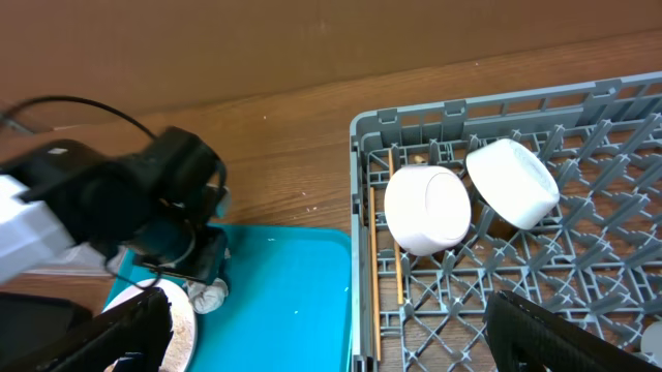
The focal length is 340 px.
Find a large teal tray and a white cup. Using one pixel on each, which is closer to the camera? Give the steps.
Large teal tray: pixel (279, 327), depth ≈ 47.6 cm
White cup: pixel (426, 197), depth ≈ 38.7 cm
Compare the depths: 38.7 < 47.6
Closer: white cup
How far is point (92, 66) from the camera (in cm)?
67.9
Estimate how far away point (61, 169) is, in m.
0.26
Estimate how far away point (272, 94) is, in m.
0.72
